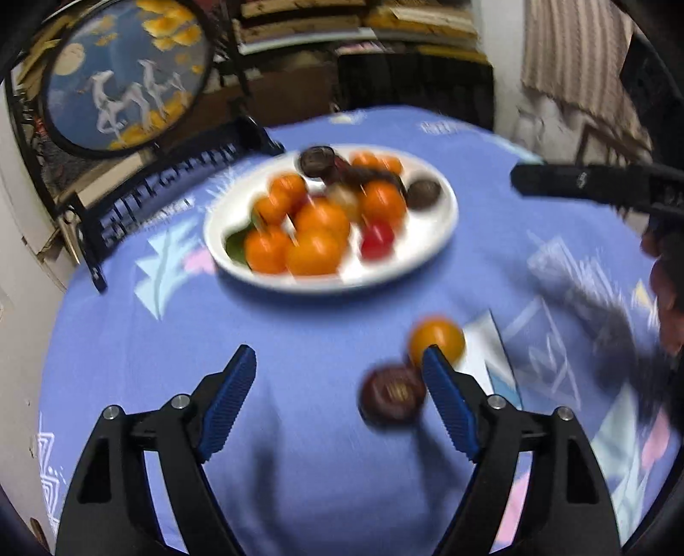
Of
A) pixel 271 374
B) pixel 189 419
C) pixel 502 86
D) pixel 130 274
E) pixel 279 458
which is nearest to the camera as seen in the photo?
pixel 189 419

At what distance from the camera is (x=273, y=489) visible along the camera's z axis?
0.116 meters

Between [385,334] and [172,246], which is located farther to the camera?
[172,246]

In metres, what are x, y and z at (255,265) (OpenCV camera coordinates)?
(-0.065, -0.013, 0.199)

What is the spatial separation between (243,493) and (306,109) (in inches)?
50.68

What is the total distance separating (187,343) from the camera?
0.628 feet

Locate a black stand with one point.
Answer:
(124, 72)

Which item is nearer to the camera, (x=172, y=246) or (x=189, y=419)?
(x=189, y=419)

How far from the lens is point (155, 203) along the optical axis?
350 millimetres

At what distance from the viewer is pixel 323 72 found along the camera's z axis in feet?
2.976

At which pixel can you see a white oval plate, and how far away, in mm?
(432, 243), 188 mm

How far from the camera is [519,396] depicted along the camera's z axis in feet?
0.442

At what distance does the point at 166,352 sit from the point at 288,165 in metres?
0.274

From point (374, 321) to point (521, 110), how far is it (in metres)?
1.513

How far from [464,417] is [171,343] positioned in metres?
0.224

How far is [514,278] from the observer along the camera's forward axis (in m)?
0.200

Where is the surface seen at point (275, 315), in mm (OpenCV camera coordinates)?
(-50, 27, 202)

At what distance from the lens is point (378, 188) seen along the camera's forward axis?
0.218 metres

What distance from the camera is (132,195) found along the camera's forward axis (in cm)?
30.7

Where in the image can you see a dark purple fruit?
[391, 395]
